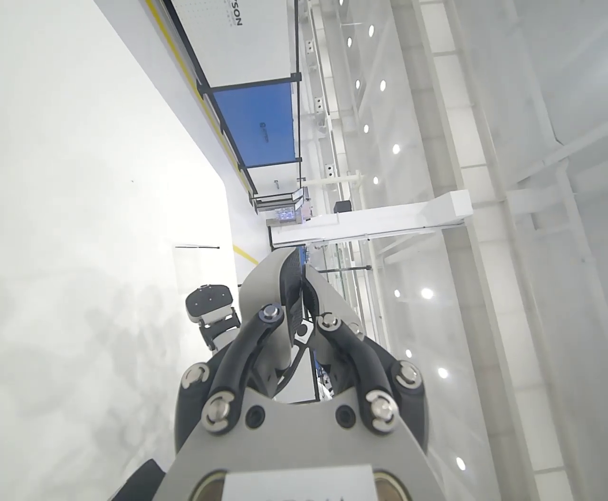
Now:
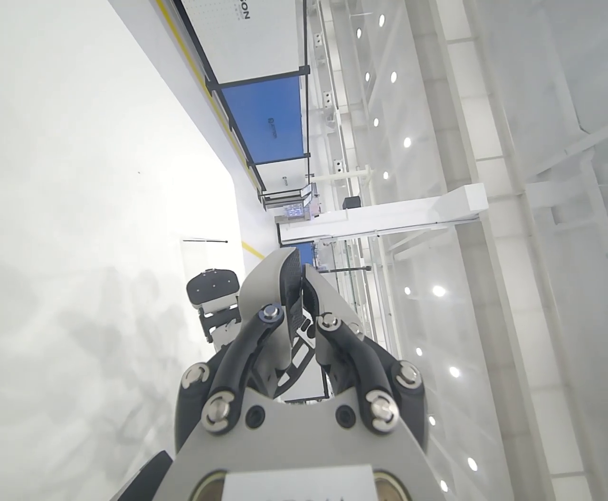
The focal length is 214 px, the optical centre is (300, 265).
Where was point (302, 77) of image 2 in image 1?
[294, 83]
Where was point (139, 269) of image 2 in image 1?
[133, 276]
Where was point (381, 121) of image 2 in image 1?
[371, 128]
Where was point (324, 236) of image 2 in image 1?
[316, 240]
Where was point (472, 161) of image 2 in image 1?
[458, 168]
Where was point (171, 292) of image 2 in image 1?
[164, 299]
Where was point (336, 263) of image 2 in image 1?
[327, 266]
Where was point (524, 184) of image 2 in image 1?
[506, 191]
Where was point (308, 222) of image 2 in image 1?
[300, 226]
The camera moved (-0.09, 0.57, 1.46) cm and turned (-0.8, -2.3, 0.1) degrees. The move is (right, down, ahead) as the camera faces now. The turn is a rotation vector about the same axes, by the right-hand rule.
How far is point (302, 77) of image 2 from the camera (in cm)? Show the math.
In image 1: (294, 83)
Lens distortion: small
With the camera's turn undone = (294, 83) rotated by (0.8, 2.3, -0.1) degrees = (302, 78)
Shift in y = 78 − 77 = 1 px, too small to triangulate
Depth ≈ 199.9 cm
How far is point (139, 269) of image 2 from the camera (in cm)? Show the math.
In image 1: (133, 276)
Lens distortion: small
With the camera's turn undone = (133, 276) rotated by (0.8, 2.3, -0.1) degrees = (147, 273)
Shift in x = 147 − 139 = 8 px, too small to triangulate
Depth ≈ 27.4 cm
